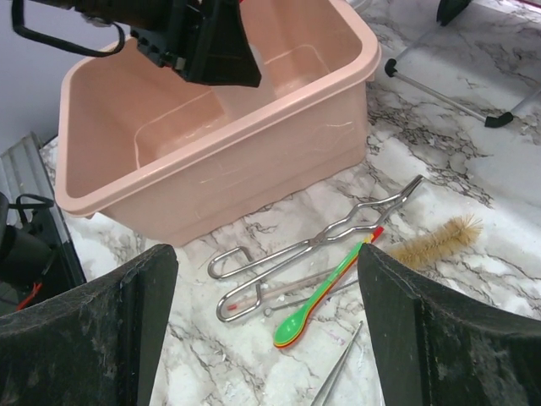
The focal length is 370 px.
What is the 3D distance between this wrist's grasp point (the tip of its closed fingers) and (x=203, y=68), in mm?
188

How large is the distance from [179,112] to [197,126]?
0.031 metres

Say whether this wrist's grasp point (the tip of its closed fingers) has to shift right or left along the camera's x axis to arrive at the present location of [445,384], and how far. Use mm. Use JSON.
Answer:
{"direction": "right", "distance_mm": 36}

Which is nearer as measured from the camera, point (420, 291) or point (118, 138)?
point (420, 291)

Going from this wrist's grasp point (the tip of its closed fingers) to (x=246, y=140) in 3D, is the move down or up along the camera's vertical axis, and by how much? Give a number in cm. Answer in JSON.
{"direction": "up", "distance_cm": 6.9}

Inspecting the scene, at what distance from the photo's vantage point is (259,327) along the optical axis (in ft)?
1.132

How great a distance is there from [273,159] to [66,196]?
175 mm

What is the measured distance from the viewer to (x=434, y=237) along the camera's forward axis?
0.312 m

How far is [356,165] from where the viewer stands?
15.63 inches

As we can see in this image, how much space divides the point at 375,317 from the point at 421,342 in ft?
0.129

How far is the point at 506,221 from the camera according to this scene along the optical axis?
0.316m

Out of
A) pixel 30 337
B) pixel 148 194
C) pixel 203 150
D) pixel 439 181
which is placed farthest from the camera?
pixel 439 181

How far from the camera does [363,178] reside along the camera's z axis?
386 mm

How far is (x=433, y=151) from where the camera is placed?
374mm

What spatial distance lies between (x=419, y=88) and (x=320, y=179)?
0.525 feet

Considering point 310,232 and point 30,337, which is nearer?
point 30,337

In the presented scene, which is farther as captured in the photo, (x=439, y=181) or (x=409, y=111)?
(x=409, y=111)

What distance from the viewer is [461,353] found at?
63mm

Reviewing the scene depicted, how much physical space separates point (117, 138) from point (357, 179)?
0.918 ft

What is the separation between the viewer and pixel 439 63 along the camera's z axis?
427mm

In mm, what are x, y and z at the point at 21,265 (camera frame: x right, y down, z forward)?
(-291, 73, 431)

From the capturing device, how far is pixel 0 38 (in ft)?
1.783

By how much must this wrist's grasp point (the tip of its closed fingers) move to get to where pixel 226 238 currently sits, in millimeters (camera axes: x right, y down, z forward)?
(-47, 20, 258)

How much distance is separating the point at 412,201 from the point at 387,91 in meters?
0.152

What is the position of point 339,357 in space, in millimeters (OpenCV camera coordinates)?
(59, 131, 309)

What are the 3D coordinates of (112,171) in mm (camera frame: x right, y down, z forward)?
(-166, -33, 388)

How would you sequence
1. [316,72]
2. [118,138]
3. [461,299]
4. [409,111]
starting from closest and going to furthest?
[461,299], [409,111], [118,138], [316,72]
